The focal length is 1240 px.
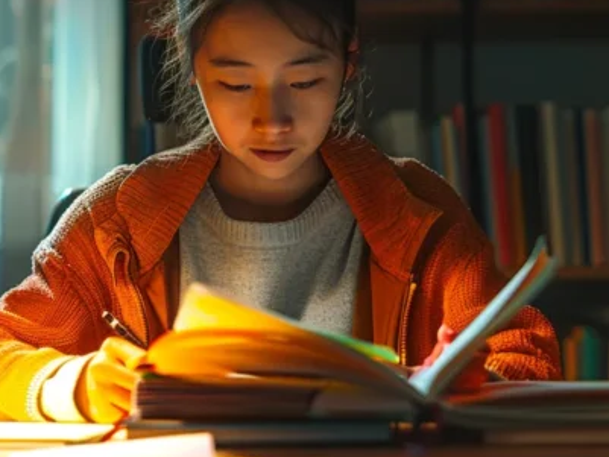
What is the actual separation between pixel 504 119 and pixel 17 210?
2.75ft

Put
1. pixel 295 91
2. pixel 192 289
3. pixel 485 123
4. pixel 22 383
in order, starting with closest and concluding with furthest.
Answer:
pixel 192 289, pixel 22 383, pixel 295 91, pixel 485 123

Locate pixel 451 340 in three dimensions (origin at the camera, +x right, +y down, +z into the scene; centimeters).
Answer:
(11, 9, 98)

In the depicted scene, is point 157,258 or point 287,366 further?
point 157,258

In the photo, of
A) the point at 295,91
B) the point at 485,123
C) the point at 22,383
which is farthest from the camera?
the point at 485,123

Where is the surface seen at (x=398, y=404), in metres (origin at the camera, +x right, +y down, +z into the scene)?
(0.06, 0.11, 0.82)

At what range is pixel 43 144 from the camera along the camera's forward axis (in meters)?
2.13

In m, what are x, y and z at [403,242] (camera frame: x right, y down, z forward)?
(0.10, 0.01, 1.33)

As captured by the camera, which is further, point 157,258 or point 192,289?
point 157,258

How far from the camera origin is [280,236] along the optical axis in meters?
1.41

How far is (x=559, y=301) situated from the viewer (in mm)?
2325

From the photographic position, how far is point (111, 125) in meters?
2.18

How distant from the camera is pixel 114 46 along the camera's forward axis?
2.18m

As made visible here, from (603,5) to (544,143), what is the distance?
0.24 meters

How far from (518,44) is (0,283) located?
1057mm

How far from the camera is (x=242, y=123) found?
123 cm

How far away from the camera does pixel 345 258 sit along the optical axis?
1.43 m

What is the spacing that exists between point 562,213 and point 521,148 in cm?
12

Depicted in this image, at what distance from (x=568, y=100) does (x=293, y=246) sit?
1120 millimetres

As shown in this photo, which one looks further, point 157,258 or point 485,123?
point 485,123

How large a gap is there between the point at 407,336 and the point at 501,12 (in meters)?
0.90

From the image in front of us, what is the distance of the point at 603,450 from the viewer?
2.70 feet

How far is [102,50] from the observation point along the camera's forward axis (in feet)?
7.13
